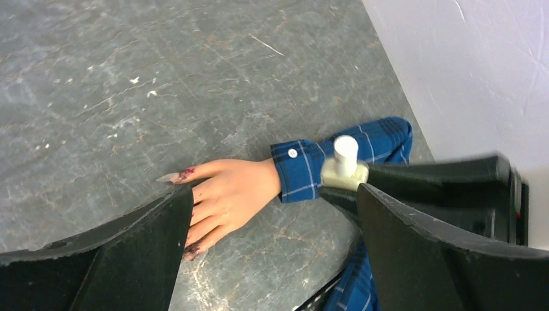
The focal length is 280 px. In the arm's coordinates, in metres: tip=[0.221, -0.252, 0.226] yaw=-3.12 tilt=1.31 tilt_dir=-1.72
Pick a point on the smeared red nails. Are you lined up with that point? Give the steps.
Smeared red nails: pixel (187, 173)
Going straight down, the gripper lands at: (176, 231)
Gap right in the picture ≈ -0.001 m
Gap up in the picture ≈ 0.063 m
Picture right, in the arm's axes = (cos(yaw), sin(yaw)) = (cos(-3.12), sin(-3.12)) = (-1.000, -0.022)
Picture up, in the arm's axes = (-sin(yaw), cos(yaw)) = (0.022, -1.000)
Move = gap right × picture right + gap up × picture up = -0.001 × (-1.000, -0.022) + 0.063 × (0.022, -1.000) = (0.002, -0.063) m
Goal = tip + move = (0.221, -0.252) + (0.002, -0.063) = (0.223, -0.315) m
Length of the move = √(0.002² + (-0.063)²) = 0.063 m
Lined up (within 0.02 m)? 0.063 ≥ 0.02, so no
